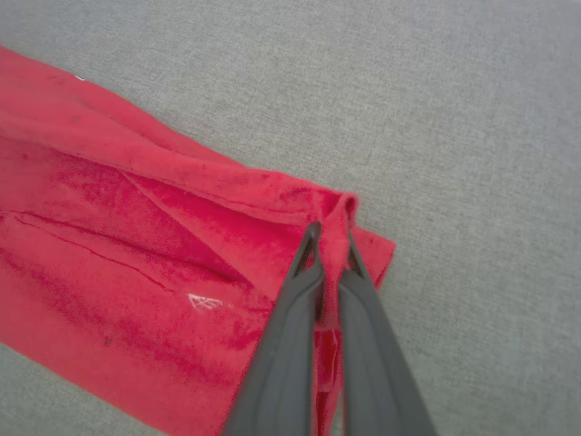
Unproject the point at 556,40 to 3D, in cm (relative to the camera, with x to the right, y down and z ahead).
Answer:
(21.0, -14.2, 20.8)

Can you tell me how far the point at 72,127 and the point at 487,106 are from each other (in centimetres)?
26.7

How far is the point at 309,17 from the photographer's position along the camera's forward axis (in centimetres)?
23.4

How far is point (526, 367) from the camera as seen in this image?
5.44 inches

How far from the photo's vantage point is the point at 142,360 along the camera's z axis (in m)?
0.17

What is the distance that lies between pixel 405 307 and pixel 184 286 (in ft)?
0.39

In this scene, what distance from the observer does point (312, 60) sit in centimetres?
21.5

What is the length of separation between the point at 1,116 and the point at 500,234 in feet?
1.05

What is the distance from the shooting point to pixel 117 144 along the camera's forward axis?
18.2cm

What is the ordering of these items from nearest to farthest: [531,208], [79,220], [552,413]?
[552,413]
[531,208]
[79,220]

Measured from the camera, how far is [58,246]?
189 millimetres

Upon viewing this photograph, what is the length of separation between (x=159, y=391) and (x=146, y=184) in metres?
0.11

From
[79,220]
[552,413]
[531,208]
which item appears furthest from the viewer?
[79,220]

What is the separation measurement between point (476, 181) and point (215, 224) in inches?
6.10

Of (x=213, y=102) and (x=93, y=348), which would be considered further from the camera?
(x=213, y=102)

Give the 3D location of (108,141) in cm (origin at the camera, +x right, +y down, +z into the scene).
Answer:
(-10.5, -4.5, 18.4)

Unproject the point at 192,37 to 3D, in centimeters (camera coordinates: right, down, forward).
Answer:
(-7.5, -13.9, 23.6)

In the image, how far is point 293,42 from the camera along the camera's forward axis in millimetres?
224

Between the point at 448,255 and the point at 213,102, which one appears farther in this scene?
the point at 213,102

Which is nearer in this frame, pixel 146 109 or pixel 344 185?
pixel 344 185

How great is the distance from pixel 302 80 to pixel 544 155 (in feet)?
0.55

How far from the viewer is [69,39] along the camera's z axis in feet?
0.82

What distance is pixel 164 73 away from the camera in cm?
22.4
